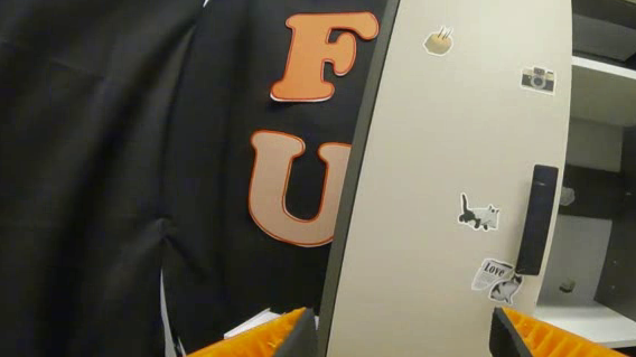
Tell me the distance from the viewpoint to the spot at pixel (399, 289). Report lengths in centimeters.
42.5

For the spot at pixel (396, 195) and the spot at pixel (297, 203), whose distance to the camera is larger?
spot at pixel (297, 203)

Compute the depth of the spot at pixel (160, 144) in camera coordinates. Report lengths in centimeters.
94.2

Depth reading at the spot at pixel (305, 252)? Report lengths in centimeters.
101.9

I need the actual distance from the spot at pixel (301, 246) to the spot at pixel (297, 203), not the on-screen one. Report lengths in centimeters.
14.4

